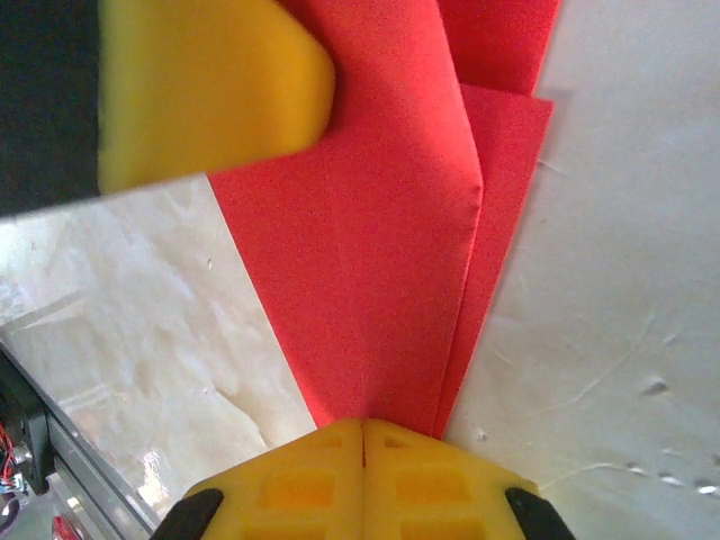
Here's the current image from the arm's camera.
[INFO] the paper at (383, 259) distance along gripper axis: 6 mm
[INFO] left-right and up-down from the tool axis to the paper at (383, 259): 4 mm to the right, 40 mm up
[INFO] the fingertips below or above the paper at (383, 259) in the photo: below
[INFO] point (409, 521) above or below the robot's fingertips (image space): below
